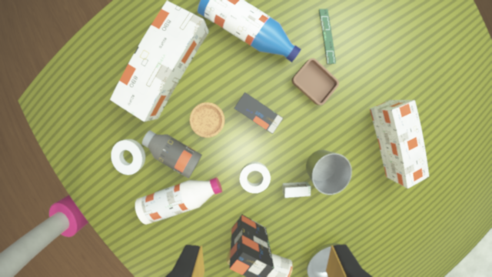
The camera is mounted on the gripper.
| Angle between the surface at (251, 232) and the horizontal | 90° |
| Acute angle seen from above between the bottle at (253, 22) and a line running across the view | 34° |
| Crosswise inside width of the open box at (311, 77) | 5.4 centimetres |
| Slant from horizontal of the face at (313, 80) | 0° |
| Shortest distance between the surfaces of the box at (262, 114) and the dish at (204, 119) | 2.2 centimetres |
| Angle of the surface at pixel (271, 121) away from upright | 90° |
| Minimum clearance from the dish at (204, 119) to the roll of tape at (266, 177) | 8.0 centimetres |
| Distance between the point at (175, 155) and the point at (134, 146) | 9.8 centimetres |
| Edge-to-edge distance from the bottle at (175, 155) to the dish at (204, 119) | 2.8 centimetres |
